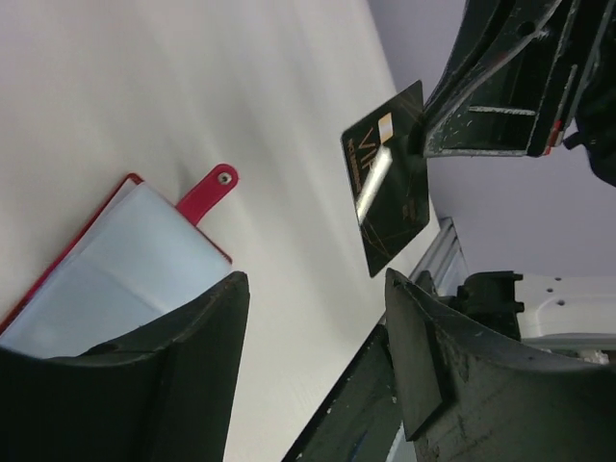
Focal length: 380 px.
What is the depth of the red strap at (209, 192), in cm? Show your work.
Real span ≈ 2.0 cm
Opposite edges: (199, 182), (218, 201)
Apparent span = √((218 - 199)² + (201 - 182)²) = 27 px
Depth = focal length · real span / apparent span = 380 · 2.0 / 27 = 28.1 cm
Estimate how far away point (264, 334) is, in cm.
32.9
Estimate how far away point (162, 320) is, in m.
0.094
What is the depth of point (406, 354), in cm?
11.0
